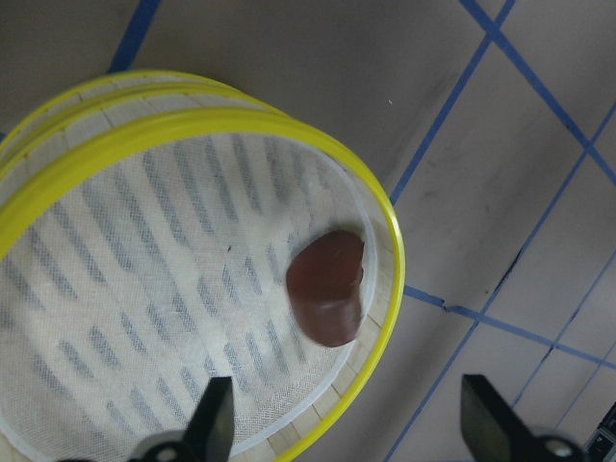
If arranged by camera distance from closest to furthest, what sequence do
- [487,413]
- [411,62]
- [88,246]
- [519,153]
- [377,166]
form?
[487,413] → [88,246] → [411,62] → [377,166] → [519,153]

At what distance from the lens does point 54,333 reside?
20.6cm

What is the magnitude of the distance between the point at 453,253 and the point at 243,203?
1.029 feet

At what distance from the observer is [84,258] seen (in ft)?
0.652

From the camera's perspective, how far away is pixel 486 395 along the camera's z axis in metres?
0.132

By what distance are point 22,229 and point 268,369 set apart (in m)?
0.179

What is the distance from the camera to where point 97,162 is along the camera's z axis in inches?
5.96

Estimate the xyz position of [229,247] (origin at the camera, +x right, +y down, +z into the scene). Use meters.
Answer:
(-0.044, 0.009, 0.236)

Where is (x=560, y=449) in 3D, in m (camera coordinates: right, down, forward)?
(0.057, 0.050, 0.102)

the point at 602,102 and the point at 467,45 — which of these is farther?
the point at 602,102

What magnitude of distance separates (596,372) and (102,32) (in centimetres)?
98.2

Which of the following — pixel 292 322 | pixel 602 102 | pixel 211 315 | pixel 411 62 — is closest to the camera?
pixel 211 315

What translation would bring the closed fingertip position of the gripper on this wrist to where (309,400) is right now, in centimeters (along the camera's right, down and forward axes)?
(-1.4, 5.4, 13.3)

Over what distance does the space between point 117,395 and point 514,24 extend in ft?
1.353

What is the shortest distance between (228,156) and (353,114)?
0.521 feet

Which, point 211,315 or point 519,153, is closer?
point 211,315

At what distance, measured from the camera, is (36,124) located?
209mm

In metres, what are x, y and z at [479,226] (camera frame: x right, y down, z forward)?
(0.180, -0.004, 0.479)

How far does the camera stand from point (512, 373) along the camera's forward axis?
675mm

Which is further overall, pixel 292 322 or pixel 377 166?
pixel 377 166

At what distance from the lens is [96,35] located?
24.0 cm

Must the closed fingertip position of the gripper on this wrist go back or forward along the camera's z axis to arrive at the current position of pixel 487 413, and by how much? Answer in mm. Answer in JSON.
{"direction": "back", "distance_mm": 36}

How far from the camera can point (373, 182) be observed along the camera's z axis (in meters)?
0.228

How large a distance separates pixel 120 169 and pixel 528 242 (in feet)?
1.622

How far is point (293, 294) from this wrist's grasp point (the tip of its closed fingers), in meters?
0.104

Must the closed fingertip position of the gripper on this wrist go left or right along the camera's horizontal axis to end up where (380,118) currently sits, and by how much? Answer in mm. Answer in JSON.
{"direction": "right", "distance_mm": 43}

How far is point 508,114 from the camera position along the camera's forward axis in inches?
16.82
